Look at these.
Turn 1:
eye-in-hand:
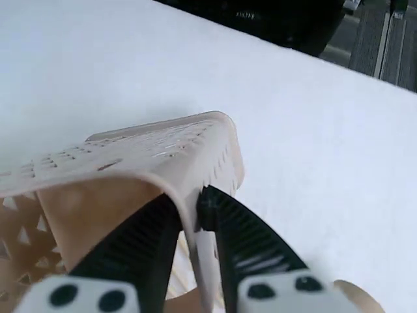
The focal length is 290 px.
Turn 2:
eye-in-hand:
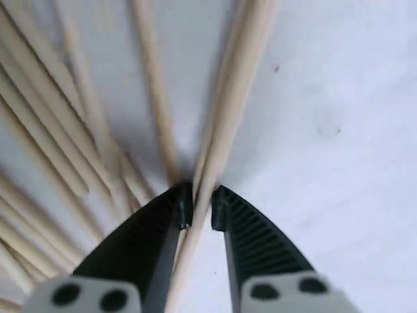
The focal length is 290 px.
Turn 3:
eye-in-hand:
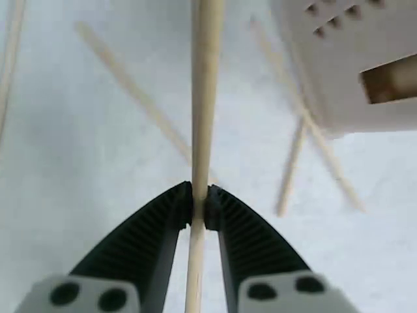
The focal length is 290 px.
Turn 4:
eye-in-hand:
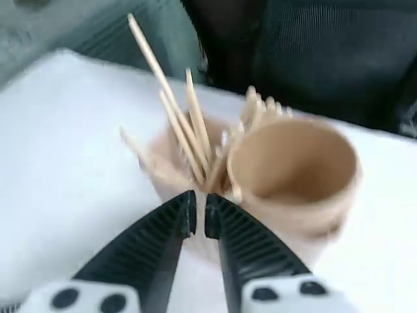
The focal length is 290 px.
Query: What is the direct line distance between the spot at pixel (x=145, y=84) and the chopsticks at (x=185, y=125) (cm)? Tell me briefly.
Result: Around 30.6 cm, point to point.
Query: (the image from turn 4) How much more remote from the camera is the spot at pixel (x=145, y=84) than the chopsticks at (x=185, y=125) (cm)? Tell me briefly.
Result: Roughly 27.2 cm farther from the camera.
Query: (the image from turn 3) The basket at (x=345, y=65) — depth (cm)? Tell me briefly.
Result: Approximately 19.4 cm.
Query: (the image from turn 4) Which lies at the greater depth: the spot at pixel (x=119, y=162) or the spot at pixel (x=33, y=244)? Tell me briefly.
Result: The spot at pixel (x=119, y=162) is more distant.
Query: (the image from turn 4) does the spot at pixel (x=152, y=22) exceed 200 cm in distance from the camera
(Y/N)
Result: N.
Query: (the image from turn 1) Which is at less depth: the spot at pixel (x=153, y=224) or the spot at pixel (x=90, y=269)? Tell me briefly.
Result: That would be the spot at pixel (x=90, y=269).
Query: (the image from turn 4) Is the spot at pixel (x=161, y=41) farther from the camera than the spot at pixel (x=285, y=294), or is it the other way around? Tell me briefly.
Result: I think the spot at pixel (x=161, y=41).
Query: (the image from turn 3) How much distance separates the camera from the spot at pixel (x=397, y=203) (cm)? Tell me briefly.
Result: I'd say 27.8 cm.
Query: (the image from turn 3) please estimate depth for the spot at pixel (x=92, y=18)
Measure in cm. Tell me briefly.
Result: Around 20.9 cm.
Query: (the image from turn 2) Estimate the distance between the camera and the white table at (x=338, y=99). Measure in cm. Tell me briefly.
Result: That's 9.8 cm.
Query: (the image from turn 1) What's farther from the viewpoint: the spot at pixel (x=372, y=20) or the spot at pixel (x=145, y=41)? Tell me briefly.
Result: The spot at pixel (x=372, y=20), I'd say.
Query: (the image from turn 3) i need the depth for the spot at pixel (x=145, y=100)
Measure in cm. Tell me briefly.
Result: Depth: 22.2 cm.
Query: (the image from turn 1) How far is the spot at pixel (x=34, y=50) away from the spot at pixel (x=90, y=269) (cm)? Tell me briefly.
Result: Roughly 35.8 cm in a straight line.
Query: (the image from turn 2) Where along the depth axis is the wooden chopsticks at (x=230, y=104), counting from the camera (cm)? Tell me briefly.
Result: Roughly 10.0 cm from the viewpoint.
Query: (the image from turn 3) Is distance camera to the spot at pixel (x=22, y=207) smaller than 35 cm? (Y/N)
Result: Y.
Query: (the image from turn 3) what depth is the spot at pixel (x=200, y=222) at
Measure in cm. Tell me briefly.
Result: It's roughly 14.0 cm from the lens.
